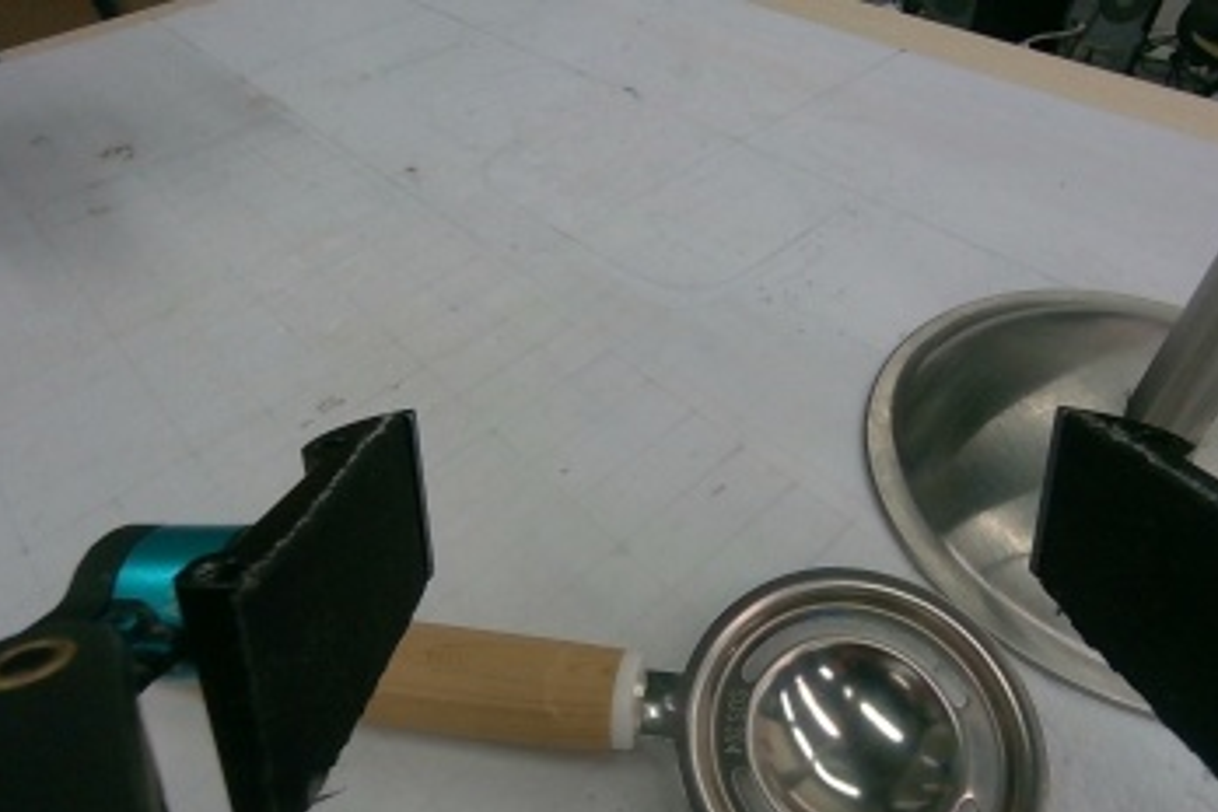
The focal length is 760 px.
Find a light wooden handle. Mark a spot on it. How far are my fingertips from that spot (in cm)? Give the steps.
Where the fingertips would meet: at (710, 463), depth ≈ 11.2 cm
Light wooden handle: at (484, 687), depth ≈ 15.8 cm
Forward = object depth − fingertip depth = 15.8 − 11.2 = 4.6 cm
Right of the fingertips ≈ -4.3 cm
Down from the fingertips ≈ 5.0 cm
Total distance = √(forward² + right² + down²) = √(4.6² + (-4.3)² + 5.0²) = 8.0 cm
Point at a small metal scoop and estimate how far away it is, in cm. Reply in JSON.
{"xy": [845, 708], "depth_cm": 15.5}
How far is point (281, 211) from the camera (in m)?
0.326
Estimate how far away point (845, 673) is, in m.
0.159
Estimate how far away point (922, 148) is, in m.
0.328
